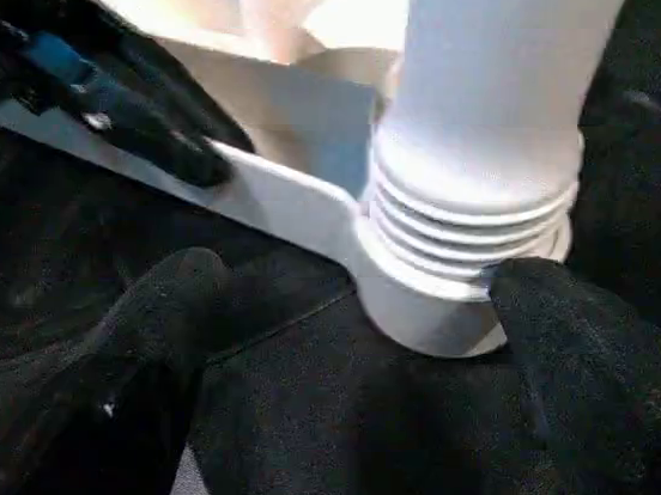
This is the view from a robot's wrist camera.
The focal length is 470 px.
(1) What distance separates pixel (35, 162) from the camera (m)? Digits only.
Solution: 0.200
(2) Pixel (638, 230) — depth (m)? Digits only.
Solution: 0.157
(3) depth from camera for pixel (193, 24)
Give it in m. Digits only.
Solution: 0.265
